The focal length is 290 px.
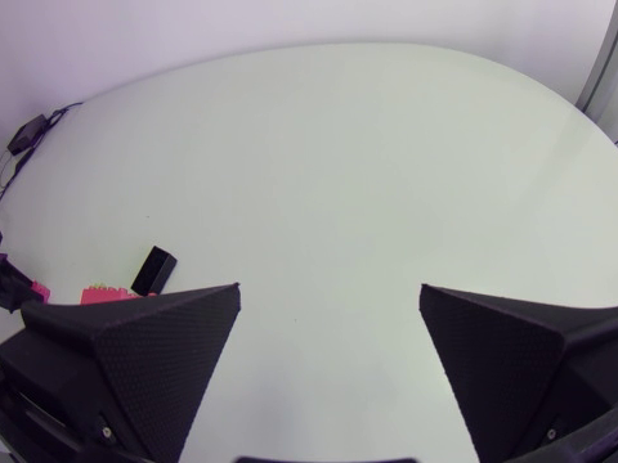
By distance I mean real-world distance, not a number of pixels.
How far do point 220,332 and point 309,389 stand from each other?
0.627 feet

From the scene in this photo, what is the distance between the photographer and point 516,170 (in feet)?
1.111

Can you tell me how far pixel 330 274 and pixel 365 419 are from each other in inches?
6.07

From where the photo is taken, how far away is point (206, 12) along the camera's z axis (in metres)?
0.516

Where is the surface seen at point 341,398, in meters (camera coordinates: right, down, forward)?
(0.027, 0.156, 0.241)

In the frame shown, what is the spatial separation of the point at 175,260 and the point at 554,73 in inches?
39.65

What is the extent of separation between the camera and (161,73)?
649 mm

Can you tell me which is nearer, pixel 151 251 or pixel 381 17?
pixel 151 251

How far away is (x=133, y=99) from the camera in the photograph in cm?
60.0

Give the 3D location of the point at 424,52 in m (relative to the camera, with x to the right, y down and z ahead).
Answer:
(0.250, -0.400, 0.527)

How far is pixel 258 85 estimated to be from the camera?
516 millimetres

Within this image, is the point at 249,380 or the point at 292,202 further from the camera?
the point at 292,202

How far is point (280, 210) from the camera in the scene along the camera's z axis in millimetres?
357

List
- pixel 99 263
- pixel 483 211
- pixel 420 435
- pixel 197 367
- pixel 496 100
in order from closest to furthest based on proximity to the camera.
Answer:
pixel 197 367 < pixel 420 435 < pixel 483 211 < pixel 99 263 < pixel 496 100

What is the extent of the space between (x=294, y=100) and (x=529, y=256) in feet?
1.423

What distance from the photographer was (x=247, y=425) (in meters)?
0.237

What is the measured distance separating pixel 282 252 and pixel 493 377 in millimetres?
279

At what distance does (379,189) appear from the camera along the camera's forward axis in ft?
1.155

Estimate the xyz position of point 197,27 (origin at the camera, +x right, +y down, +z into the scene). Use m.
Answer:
(-0.286, -0.489, 0.552)

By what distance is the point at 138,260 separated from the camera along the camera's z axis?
34.9 centimetres

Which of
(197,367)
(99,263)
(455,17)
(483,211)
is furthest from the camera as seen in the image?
(455,17)

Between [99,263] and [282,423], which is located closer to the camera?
[282,423]

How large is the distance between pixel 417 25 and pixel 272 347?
2.307 ft
